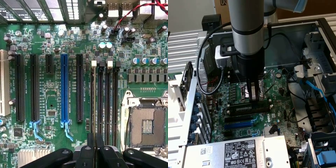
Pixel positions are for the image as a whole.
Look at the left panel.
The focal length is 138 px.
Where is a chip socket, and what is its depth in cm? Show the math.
Pixel: (148, 126)
Endpoints: (147, 106), (147, 147)
Span in the image = 147 - 106 = 41 px
Real span ≈ 5.8 cm
Distance = focal length · real span / span in the image = 138 · 5.8 / 41 = 19.5 cm
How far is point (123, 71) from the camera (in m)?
0.19
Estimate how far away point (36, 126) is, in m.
0.18
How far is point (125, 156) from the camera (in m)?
0.09
